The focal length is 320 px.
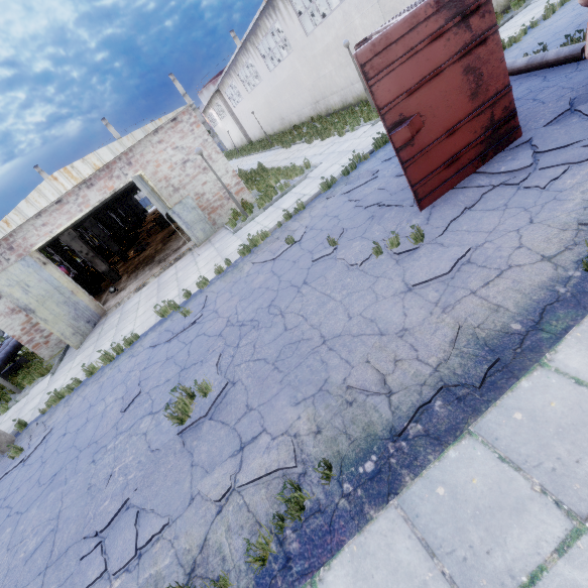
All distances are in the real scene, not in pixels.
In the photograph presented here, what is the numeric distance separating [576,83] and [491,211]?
4.71 metres

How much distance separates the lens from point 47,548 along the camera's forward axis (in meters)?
5.41

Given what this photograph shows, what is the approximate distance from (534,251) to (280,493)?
14.3ft

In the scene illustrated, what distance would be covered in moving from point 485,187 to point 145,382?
849cm

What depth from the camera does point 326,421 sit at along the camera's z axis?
164 inches

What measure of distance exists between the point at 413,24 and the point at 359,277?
426 centimetres

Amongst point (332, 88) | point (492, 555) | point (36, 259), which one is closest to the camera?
point (492, 555)

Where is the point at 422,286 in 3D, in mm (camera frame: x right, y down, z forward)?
(1993, -116, 4981)

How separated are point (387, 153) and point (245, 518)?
10.3 m

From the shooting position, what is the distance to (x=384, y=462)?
3.39m

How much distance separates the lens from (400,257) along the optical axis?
5.85 meters

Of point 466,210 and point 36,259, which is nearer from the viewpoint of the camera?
point 466,210

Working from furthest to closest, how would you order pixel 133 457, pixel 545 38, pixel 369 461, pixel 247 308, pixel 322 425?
1. pixel 545 38
2. pixel 247 308
3. pixel 133 457
4. pixel 322 425
5. pixel 369 461

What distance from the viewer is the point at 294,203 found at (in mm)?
12159

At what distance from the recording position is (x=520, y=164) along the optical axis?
18.7ft

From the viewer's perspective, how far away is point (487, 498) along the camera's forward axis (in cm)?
271

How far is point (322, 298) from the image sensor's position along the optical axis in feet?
20.7

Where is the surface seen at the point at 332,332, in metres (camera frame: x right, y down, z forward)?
(0.64, 0.63, 5.39)

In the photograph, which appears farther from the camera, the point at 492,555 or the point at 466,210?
the point at 466,210

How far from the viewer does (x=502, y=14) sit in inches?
623

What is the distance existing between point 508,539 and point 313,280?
17.0 ft

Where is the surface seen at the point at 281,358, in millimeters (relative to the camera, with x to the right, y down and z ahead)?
(-205, 1109, 5627)

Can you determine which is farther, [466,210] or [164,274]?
[164,274]
